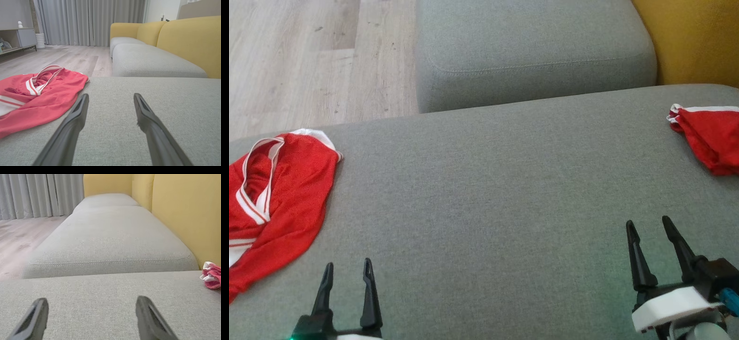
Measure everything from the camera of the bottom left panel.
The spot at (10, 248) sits 205.3 cm from the camera.
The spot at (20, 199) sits 367.7 cm from the camera.
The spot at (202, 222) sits 72.7 cm from the camera.
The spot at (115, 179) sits 285.3 cm from the camera.
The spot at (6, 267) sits 156.6 cm from the camera.
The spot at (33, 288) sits 40.0 cm from the camera.
